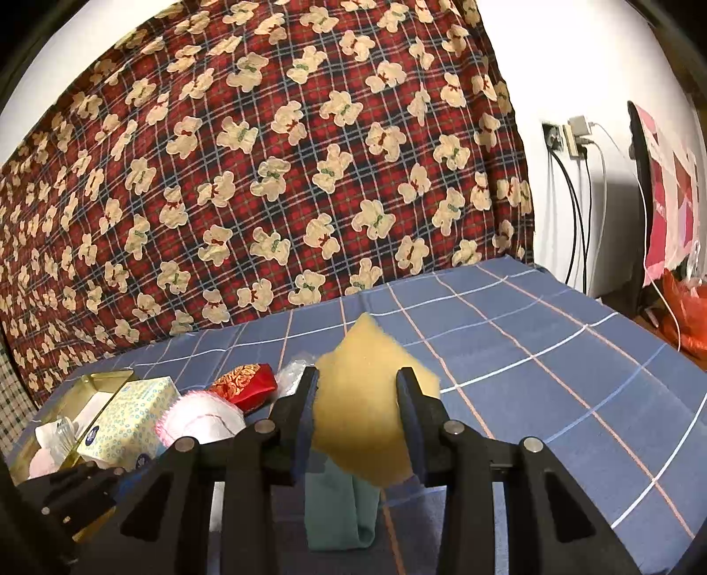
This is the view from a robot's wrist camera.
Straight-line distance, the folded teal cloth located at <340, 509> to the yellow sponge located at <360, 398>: 9.1 cm.
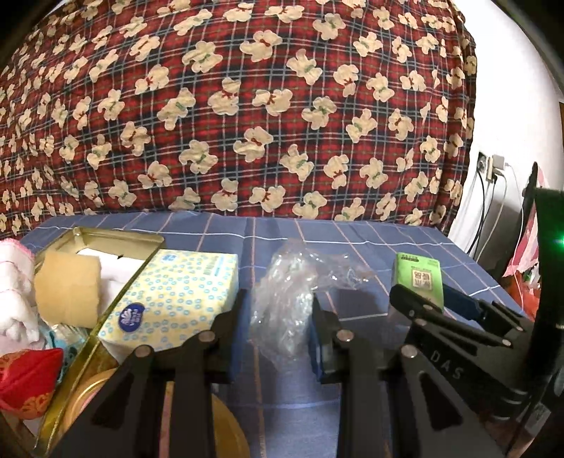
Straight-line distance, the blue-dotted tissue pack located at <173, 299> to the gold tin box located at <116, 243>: 19.1 cm.
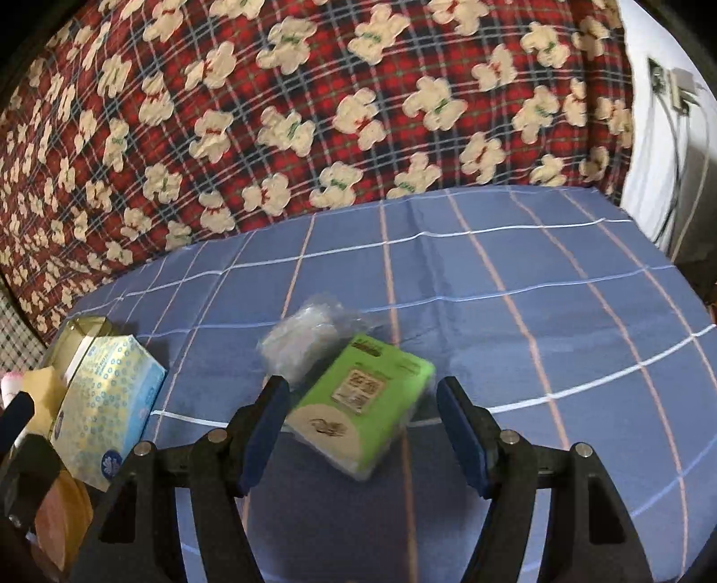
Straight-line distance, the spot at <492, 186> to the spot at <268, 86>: 31.9 cm.
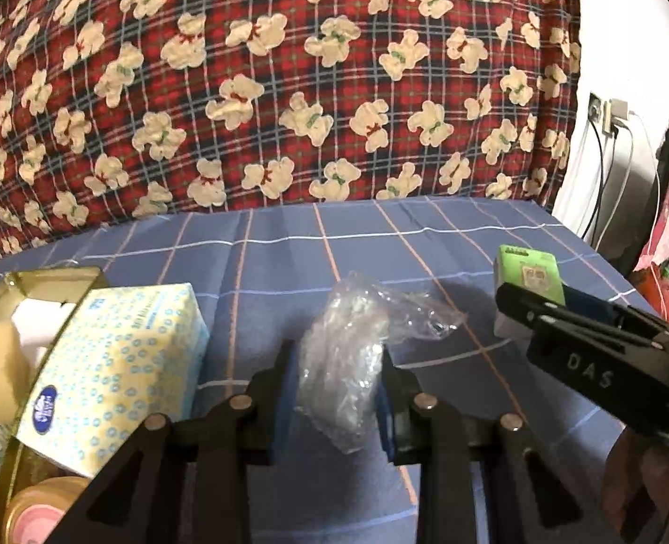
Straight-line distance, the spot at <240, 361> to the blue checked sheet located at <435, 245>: 24.6 cm.
